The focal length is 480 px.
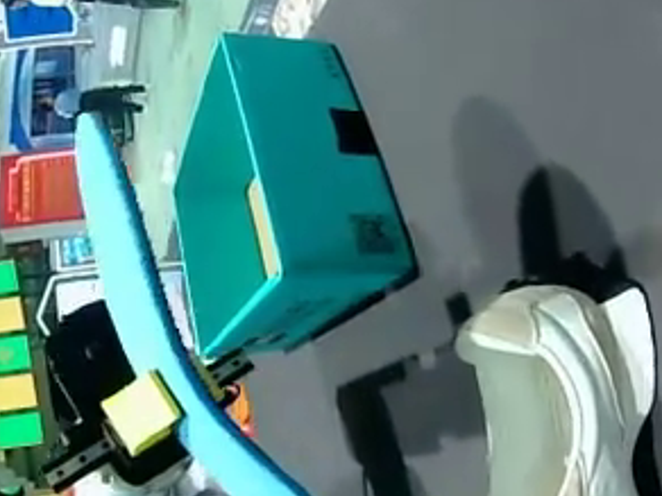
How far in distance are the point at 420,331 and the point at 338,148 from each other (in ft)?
0.65

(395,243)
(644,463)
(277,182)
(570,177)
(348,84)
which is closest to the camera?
(644,463)

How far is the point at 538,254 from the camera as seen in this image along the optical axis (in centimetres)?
33.3

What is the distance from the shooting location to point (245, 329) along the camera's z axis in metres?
0.55

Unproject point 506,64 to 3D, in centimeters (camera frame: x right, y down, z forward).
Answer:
(14.0, -14.7, 34.2)

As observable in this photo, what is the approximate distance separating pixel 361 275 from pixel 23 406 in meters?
8.51

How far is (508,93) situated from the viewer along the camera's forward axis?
0.34 meters

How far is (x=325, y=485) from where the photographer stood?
2.114ft

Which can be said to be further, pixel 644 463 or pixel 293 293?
pixel 293 293

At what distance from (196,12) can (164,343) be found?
435.2 centimetres

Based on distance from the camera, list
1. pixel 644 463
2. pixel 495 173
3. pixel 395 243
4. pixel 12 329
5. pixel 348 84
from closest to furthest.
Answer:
pixel 644 463 < pixel 495 173 < pixel 395 243 < pixel 348 84 < pixel 12 329

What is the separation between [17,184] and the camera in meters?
6.74

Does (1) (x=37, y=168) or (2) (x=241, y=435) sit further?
(1) (x=37, y=168)

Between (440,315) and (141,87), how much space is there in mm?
6561

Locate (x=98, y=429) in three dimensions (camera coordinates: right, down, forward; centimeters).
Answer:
(-12.6, 9.7, 22.6)

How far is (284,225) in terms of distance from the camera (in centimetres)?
41.3

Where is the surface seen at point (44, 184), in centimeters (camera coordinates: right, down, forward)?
(-461.1, -124.2, 689.5)

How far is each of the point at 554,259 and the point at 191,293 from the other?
21.58 inches

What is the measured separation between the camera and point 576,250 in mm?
303

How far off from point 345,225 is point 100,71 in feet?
24.26

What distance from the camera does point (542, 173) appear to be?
1.066ft

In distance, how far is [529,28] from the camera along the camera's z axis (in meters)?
0.32

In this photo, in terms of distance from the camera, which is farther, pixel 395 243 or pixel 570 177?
pixel 395 243
